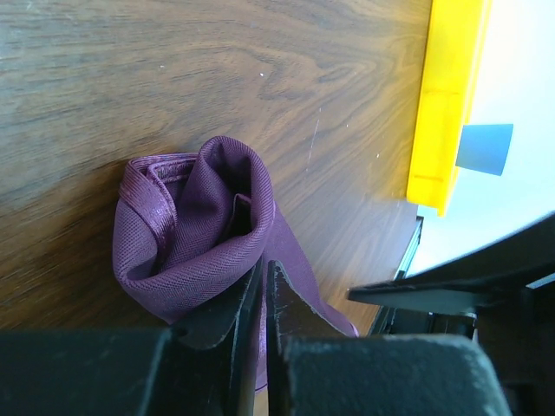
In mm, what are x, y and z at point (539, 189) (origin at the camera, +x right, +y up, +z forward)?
(500, 42, 651)

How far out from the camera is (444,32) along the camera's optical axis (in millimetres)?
435

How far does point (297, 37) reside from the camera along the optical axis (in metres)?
0.17

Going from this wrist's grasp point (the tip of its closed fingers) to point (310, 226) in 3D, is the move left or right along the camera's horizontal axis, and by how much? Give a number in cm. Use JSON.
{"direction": "right", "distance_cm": 2.6}

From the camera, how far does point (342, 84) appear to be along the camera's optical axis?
0.23 metres

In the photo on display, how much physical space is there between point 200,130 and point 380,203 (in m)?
0.31

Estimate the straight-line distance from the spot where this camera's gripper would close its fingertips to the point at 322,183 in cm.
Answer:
10.2

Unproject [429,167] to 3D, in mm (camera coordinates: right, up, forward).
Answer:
(220, 65, 506)

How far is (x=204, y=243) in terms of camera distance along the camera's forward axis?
0.382 feet

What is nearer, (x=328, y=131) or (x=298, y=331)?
(x=298, y=331)

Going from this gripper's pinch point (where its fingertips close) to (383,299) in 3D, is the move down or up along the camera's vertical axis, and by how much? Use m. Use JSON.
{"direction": "down", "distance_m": 0.028}

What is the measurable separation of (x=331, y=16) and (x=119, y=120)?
0.15 m

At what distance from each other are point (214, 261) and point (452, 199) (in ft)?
2.48

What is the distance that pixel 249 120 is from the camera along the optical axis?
14.7 cm

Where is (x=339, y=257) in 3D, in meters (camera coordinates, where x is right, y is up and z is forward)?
(0.050, -0.042, 0.302)

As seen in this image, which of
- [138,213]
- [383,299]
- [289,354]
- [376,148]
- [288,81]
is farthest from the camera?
[376,148]

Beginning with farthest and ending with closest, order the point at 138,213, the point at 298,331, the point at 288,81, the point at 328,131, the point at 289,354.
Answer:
the point at 328,131
the point at 288,81
the point at 138,213
the point at 298,331
the point at 289,354

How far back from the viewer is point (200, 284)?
0.10m

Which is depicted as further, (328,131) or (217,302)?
(328,131)

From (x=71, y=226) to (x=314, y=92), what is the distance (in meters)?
0.15

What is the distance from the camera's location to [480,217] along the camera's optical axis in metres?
0.73

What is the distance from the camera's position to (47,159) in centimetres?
8.1

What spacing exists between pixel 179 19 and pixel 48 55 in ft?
0.14

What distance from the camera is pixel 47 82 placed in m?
0.08

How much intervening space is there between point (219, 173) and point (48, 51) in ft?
0.19

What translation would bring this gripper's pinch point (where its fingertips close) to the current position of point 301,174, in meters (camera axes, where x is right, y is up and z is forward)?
(0.019, 0.046, 0.053)

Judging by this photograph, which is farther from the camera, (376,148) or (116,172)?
(376,148)
